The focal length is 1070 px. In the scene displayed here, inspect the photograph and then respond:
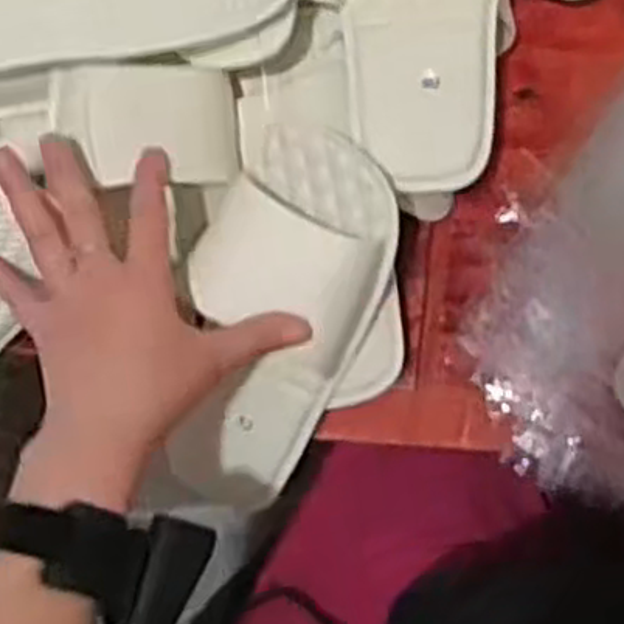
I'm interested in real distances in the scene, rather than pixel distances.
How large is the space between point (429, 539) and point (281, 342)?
0.182 metres

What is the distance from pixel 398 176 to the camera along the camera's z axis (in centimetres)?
58.7

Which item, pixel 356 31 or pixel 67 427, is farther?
pixel 356 31

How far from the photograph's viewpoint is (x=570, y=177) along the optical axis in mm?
649

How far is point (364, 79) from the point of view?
59.3 cm

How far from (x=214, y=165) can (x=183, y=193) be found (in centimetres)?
2.6

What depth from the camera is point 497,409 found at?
0.631 metres

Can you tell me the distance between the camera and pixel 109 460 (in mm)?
484

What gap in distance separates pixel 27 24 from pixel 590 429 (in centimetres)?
38.6

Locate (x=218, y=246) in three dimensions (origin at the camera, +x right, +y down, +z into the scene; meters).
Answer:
(-0.050, -0.036, 0.586)

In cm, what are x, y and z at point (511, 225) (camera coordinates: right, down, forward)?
(12.4, -5.4, 65.7)

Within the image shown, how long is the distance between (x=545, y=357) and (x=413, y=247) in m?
0.112

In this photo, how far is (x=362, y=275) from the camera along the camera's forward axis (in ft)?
1.892

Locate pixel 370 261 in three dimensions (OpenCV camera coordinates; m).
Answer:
(0.032, -0.028, 0.577)

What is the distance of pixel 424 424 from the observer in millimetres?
647

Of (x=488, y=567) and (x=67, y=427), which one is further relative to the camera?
(x=488, y=567)

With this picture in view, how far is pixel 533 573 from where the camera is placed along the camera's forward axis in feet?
2.037

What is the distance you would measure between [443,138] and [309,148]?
7.4 centimetres

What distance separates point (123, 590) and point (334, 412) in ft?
0.681

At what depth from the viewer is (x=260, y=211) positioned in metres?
0.587
